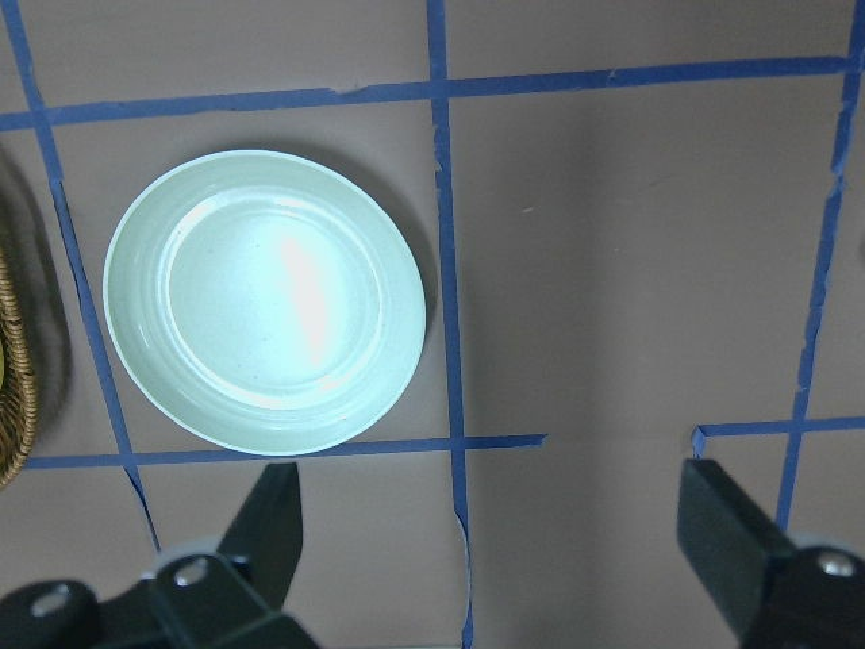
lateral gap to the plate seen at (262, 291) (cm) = left: 13
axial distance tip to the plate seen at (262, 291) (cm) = 25
